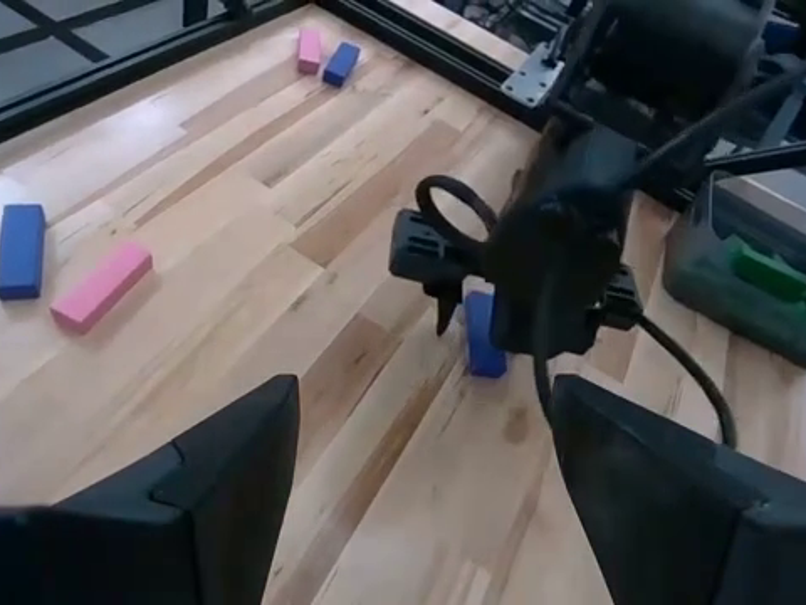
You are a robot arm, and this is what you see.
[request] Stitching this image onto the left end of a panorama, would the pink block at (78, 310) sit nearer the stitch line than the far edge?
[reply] no
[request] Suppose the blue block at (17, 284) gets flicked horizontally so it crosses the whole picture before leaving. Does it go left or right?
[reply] right
